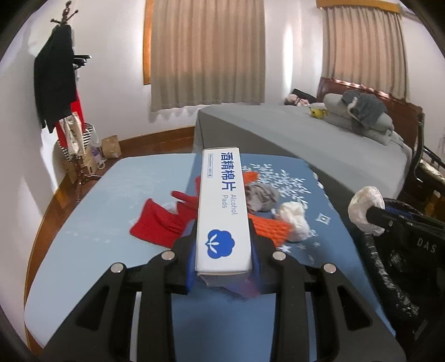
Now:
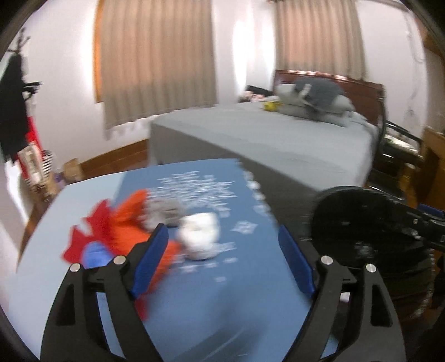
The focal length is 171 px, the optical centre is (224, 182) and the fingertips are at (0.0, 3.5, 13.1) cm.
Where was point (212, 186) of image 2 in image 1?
[287, 181]
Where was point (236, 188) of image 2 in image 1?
[308, 185]
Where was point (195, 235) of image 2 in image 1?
[298, 219]
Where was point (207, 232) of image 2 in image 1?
[303, 218]
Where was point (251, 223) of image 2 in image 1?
[326, 216]
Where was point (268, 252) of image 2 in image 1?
[343, 242]
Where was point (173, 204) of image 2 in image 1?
[270, 190]
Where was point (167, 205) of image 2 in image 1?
[265, 190]
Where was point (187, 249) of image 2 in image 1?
[290, 230]
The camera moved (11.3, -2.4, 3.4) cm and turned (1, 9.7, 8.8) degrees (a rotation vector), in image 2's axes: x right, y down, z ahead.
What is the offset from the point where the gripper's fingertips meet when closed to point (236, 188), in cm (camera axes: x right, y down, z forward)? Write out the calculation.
In image 1: (308, 185)
Lens distortion: too large to triangulate
Depth ≈ 37.2 cm
Right of the camera = (x − centre x) × depth ÷ focal length = (236 − 224) × 37.2 ÷ 171 = 2.6 cm
Down from the camera = (y − centre y) × depth ÷ focal length = (188 − 182) × 37.2 ÷ 171 = 1.3 cm
Offset = (right, down, depth) − fingertips = (2.6, 1.3, 37.2) − (0.0, 3.5, 13.1) = (2.6, -2.2, 24.1) cm
Would the fingertips close on that exact spot? no
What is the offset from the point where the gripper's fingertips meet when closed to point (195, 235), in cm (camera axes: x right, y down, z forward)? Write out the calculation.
In image 1: (298, 219)
Lens distortion: too large to triangulate
Depth ≈ 21.5 cm
Right of the camera ≈ -3.7 cm
Down from the camera ≈ 6.9 cm
Offset = (right, down, depth) − fingertips = (-3.7, 6.9, 21.5) − (0.0, 3.5, 13.1) = (-3.7, 3.4, 8.4) cm
Would the fingertips close on that exact spot? no
